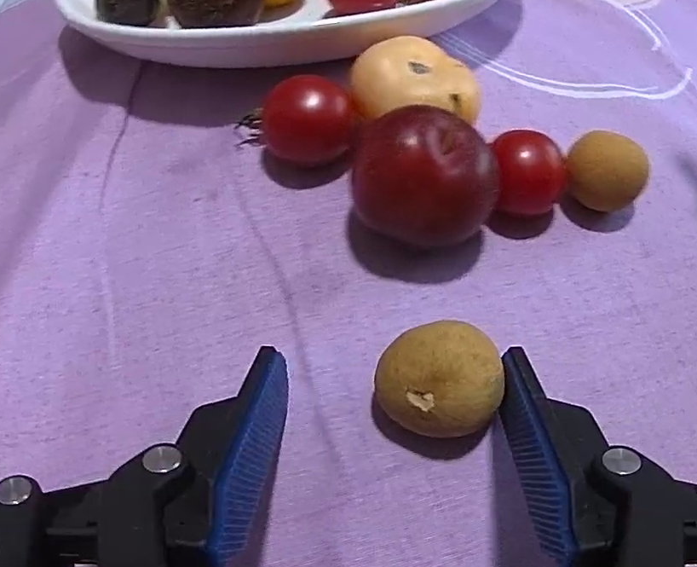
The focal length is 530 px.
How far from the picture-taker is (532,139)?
0.145 meters

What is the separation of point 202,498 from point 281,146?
0.113 m

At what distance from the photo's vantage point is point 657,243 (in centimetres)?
15.2

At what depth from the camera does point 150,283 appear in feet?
0.489

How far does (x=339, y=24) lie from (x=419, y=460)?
0.444 ft

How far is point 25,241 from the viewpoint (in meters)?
0.158

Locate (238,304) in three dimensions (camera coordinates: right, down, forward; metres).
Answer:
(-0.031, 0.006, 0.145)

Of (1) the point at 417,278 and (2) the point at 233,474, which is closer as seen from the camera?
(2) the point at 233,474

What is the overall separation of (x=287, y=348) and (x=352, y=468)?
3.6 centimetres

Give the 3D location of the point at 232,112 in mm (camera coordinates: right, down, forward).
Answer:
(-46, -65, 191)

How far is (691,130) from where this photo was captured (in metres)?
0.185

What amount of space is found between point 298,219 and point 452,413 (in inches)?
3.20

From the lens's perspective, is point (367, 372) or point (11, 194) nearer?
point (367, 372)

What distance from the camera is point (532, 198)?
0.144 metres

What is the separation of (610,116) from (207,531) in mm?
204

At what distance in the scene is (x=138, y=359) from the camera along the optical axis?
0.135 m

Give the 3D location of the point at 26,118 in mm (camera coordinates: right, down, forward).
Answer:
(-148, -69, 197)

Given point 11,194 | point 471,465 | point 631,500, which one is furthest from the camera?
point 11,194

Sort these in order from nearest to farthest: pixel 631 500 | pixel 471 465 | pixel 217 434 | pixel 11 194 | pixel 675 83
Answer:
pixel 631 500 → pixel 217 434 → pixel 471 465 → pixel 11 194 → pixel 675 83

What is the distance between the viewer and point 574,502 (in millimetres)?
68

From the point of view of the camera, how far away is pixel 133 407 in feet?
0.419

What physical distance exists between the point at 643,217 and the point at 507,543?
117 millimetres

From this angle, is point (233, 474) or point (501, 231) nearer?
point (233, 474)
